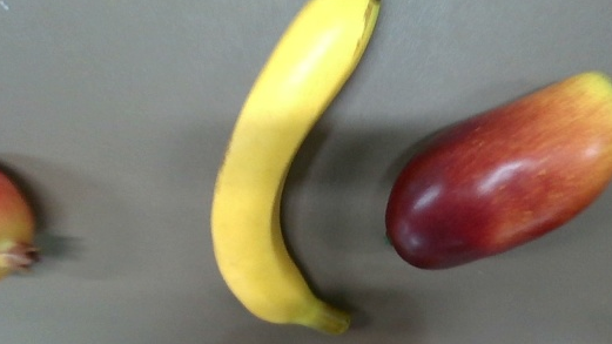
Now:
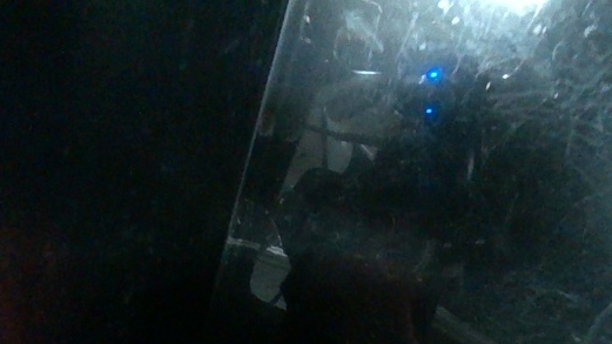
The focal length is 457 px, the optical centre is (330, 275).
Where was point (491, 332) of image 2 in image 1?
out of view
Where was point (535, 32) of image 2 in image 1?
out of view
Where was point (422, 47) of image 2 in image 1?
out of view
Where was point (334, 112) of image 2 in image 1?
out of view
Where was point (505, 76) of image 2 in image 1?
out of view
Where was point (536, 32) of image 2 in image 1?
out of view
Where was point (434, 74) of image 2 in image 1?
out of view
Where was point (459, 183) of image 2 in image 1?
out of view
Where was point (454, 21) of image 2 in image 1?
out of view
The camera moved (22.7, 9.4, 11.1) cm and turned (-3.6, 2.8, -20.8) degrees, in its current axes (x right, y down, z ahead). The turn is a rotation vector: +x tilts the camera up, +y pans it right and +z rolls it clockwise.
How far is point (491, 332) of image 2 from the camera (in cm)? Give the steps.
Same point in image 1: out of view, so can't triangulate
Depth by eye ≈ 17.0 cm
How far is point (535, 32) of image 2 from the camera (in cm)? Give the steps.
Same point in image 1: out of view, so can't triangulate
Depth by eye ≈ 12.5 cm
